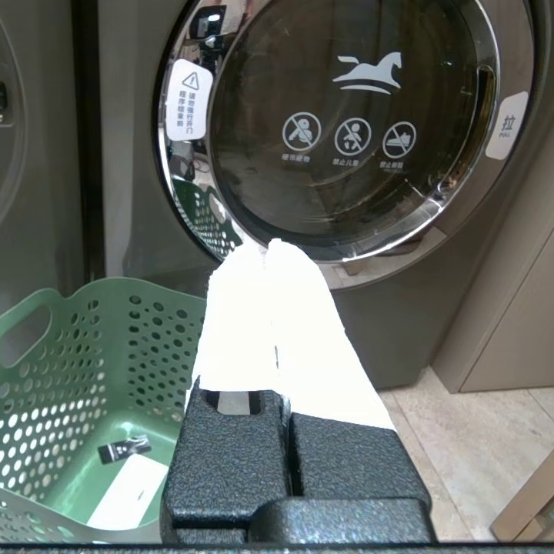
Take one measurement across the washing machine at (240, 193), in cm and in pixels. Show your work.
True span ≈ 67.4 cm
Edge pixels: (87, 193), (512, 193)
Span in the image = 512 - 87 = 425 px
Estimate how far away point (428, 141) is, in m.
0.727
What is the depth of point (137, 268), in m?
0.780
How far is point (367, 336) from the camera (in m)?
0.934
